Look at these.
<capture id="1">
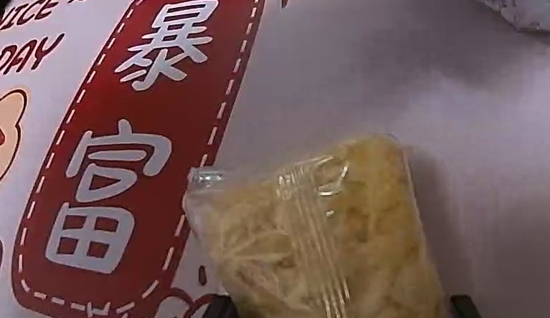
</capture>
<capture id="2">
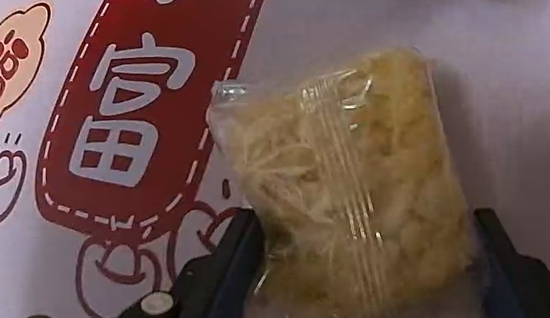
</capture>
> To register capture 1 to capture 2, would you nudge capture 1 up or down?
Up.
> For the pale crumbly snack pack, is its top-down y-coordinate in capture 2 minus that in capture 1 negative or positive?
Negative.
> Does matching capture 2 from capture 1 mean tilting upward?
No.
